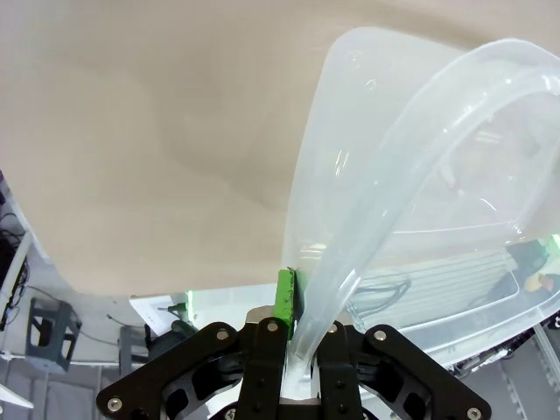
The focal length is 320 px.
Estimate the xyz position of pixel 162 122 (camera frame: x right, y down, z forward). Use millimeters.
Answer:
(-71, -56, 177)

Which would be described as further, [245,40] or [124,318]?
[124,318]

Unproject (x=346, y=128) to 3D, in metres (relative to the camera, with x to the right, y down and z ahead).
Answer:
(0.041, -0.053, 0.187)

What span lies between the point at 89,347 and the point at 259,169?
274.8 cm

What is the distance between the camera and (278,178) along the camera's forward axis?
0.222m

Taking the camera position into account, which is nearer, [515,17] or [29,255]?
[515,17]

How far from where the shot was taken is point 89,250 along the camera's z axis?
24.0 cm

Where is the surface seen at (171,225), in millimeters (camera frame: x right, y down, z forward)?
(-83, 8, 236)

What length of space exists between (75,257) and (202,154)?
16.1cm

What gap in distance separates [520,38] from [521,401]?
10.434ft

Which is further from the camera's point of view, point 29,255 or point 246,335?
point 29,255

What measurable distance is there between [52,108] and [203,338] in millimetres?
165

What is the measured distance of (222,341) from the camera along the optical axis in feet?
0.327

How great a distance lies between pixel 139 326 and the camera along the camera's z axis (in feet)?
6.651

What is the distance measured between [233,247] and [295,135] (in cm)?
11.4

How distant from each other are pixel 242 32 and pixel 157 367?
158 mm

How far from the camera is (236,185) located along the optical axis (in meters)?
0.219

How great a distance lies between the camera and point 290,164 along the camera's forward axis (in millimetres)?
214

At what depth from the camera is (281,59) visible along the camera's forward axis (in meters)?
0.163

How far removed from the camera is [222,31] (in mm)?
147

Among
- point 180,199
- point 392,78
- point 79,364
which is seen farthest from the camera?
point 79,364

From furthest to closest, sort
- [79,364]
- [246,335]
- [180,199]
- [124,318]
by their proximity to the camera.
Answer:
1. [79,364]
2. [124,318]
3. [180,199]
4. [246,335]

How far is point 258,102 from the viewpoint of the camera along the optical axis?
0.590ft
